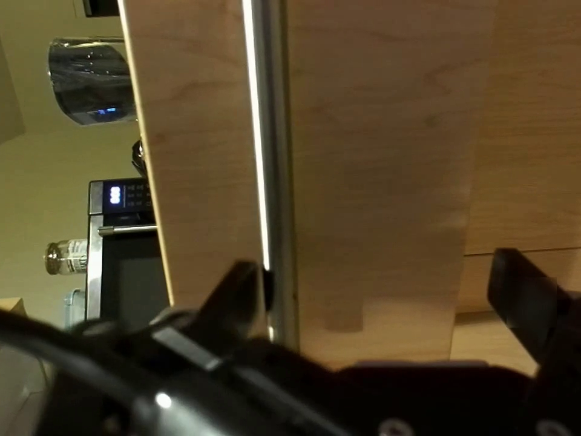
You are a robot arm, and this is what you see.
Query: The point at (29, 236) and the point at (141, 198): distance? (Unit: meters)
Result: Close to 1.901m.
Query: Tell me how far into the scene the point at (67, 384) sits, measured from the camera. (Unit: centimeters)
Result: It's about 8.8cm away.
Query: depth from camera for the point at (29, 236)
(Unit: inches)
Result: Approximately 96.9in.
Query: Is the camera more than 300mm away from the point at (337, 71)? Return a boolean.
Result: False
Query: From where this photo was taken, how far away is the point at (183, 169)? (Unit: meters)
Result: Looks like 0.160m.
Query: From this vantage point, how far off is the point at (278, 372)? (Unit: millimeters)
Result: Looks like 85mm.
